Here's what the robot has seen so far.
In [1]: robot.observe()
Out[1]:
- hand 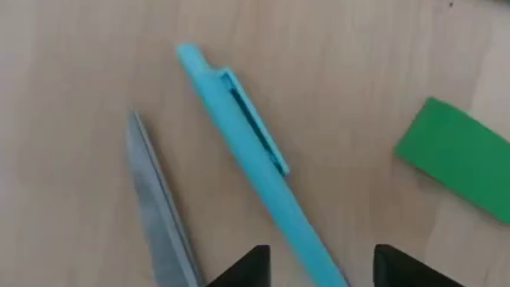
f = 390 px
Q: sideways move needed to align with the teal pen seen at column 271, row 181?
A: 14 millimetres left.
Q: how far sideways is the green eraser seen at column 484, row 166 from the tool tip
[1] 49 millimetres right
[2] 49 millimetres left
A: [1] 49 millimetres right
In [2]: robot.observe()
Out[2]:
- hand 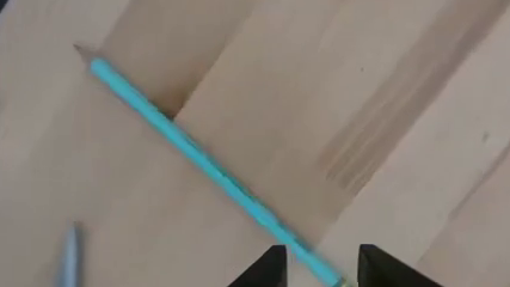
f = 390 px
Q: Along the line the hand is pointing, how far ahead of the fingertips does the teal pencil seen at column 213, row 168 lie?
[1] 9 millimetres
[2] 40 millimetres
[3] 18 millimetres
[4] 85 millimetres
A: [4] 85 millimetres
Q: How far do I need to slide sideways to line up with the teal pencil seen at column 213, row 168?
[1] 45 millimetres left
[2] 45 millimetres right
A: [1] 45 millimetres left
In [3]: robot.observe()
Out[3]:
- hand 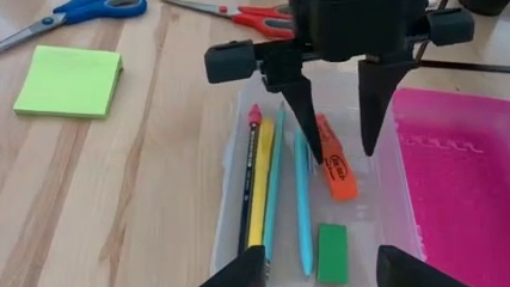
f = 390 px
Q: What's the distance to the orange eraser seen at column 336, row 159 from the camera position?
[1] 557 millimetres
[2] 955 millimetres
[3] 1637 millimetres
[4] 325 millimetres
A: [4] 325 millimetres
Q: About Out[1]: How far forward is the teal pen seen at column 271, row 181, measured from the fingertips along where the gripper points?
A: 18 millimetres.
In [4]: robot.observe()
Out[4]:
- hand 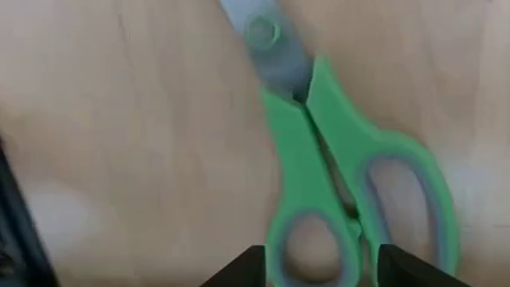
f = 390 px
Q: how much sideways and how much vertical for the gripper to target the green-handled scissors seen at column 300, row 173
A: 4 millimetres left, 13 millimetres up.
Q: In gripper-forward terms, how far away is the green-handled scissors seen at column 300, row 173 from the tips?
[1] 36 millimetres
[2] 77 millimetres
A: [1] 36 millimetres
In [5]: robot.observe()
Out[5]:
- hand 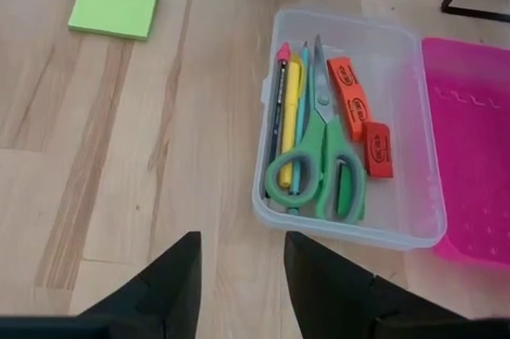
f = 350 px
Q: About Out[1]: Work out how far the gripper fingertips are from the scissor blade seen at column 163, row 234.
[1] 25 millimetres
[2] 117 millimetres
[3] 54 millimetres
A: [3] 54 millimetres
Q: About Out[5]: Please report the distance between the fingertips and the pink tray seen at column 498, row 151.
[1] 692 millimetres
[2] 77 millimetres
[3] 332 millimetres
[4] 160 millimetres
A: [3] 332 millimetres
